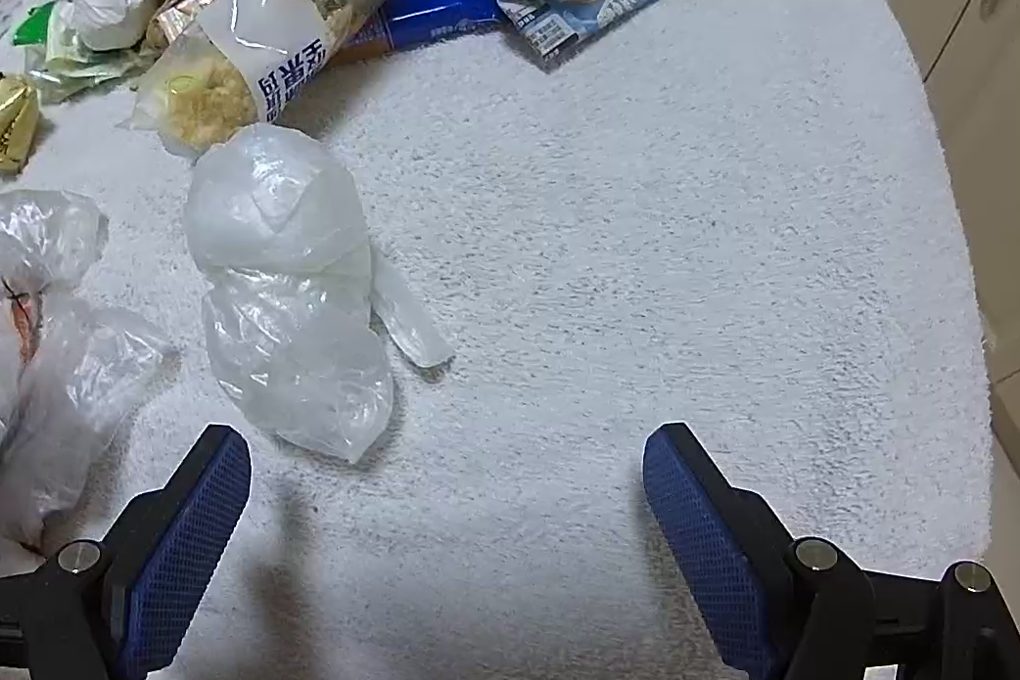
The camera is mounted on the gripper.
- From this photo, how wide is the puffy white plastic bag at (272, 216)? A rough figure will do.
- approximately 2in
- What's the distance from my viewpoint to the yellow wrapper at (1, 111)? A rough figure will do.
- approximately 8in
